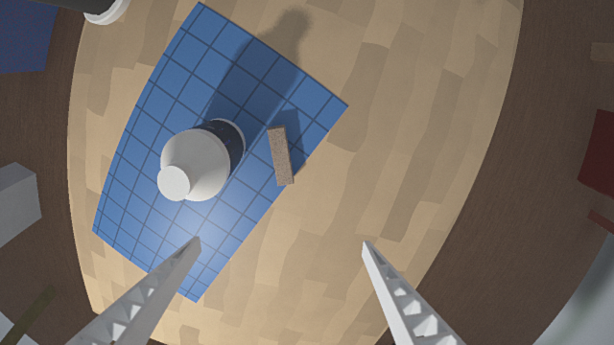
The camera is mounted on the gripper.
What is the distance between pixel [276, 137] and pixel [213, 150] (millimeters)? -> 98
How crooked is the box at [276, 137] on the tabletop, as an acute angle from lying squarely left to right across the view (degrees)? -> 82
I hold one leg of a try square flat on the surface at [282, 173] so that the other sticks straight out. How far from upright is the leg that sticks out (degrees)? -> 0
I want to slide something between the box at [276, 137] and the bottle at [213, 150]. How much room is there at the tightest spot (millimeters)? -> 33
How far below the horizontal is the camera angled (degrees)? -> 72
